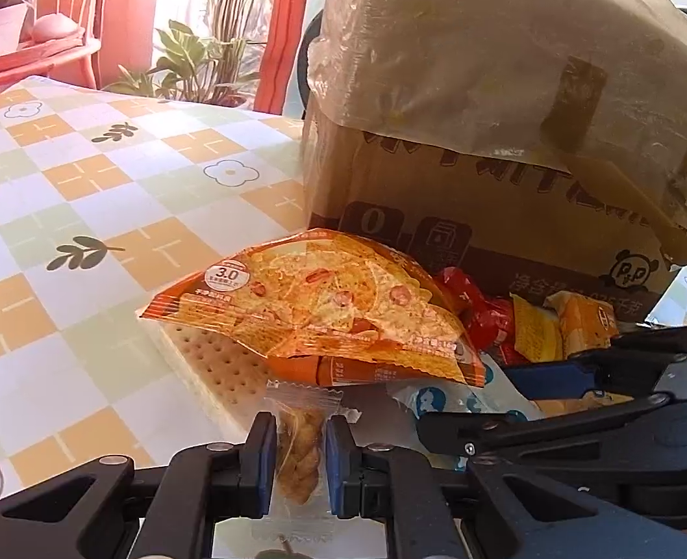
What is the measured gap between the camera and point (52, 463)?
0.168 metres

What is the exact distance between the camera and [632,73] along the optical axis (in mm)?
217

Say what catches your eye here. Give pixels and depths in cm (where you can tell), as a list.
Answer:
- tall taped cardboard box (502, 130): 24.3 cm
- pale wafer pack (203, 371): 20.5 cm
- orange chip bag (326, 299): 19.4 cm
- checked tablecloth (47, 234): 26.8 cm
- small clear-wrapped twisted dough snack (298, 455)

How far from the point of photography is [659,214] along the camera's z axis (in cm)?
27.9

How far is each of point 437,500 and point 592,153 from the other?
0.802 ft

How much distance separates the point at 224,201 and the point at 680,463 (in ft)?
1.029

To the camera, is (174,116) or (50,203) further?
(174,116)

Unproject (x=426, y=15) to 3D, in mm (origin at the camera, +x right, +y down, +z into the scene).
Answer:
(42, -127, 207)

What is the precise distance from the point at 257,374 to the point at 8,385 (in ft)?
0.401

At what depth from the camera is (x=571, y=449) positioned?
0.419 ft

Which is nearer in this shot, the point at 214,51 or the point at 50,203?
the point at 50,203

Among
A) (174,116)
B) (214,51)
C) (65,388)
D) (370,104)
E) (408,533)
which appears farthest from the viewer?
(214,51)

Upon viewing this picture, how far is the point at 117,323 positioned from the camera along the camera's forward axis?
0.234 metres

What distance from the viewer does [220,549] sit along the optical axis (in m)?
0.164

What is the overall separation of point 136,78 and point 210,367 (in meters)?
0.840

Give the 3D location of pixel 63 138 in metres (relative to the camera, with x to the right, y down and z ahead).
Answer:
(-0.242, -0.129, 0.363)

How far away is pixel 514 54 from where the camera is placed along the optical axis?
21.7 cm

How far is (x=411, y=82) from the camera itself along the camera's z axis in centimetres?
23.0
